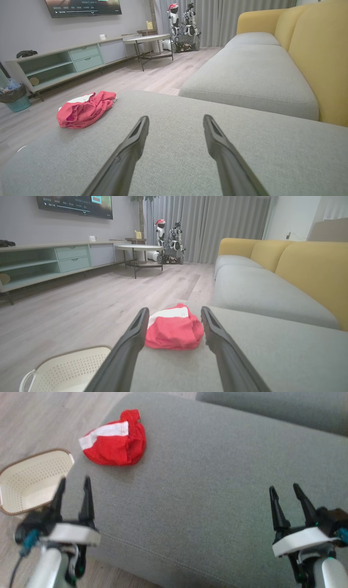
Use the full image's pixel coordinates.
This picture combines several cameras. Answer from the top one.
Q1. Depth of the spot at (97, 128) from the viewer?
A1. 37.6 cm.

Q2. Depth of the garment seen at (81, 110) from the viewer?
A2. 38.8 cm.

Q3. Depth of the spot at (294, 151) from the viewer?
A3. 23.8 cm.

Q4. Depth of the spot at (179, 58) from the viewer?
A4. 268.9 cm.

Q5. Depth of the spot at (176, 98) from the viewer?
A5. 49.4 cm.

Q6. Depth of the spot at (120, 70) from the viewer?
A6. 237.9 cm.

